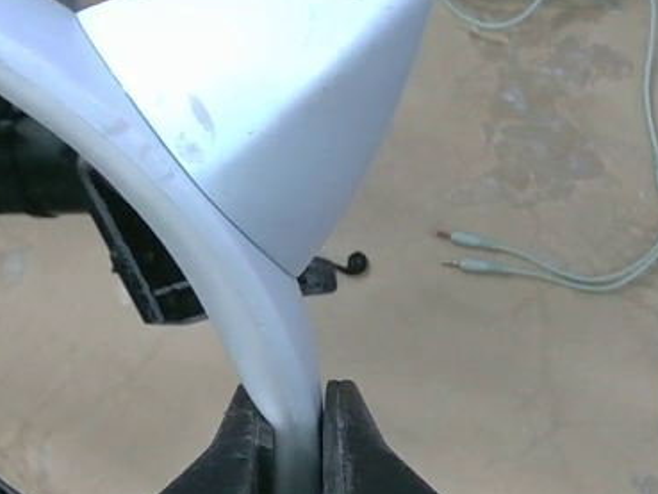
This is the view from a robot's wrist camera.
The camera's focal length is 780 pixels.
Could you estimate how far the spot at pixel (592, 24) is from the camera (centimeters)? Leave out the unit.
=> 61.7
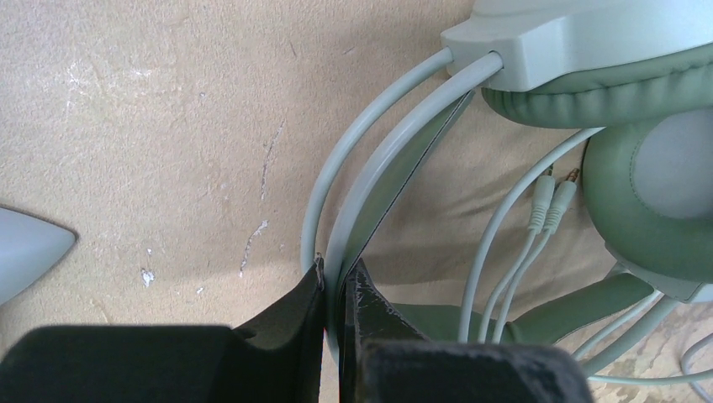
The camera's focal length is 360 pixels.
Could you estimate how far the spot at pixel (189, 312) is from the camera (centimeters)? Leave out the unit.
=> 17.0
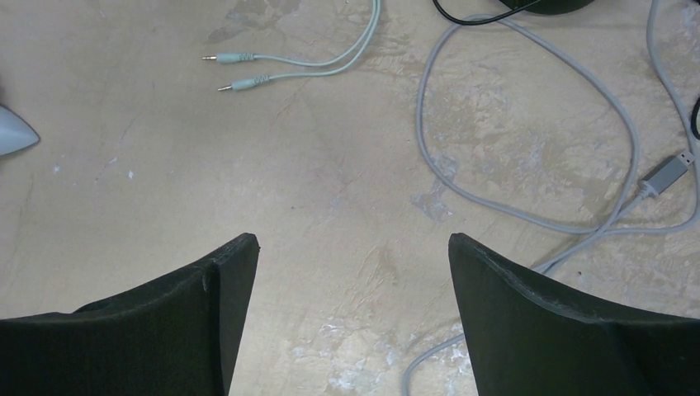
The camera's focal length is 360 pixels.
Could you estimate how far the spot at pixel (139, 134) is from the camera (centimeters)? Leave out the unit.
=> 32.6
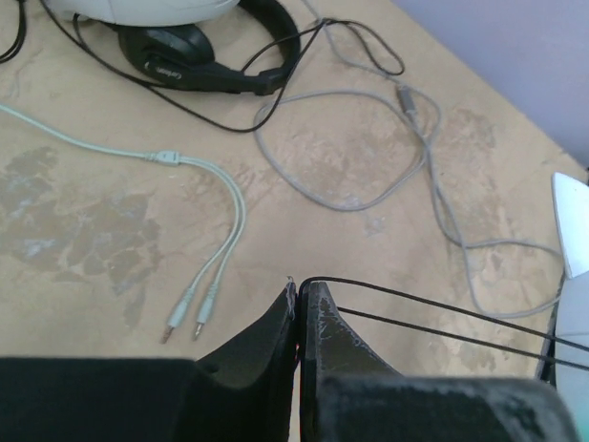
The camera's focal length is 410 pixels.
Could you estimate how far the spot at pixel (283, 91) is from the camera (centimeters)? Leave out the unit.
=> 44.1
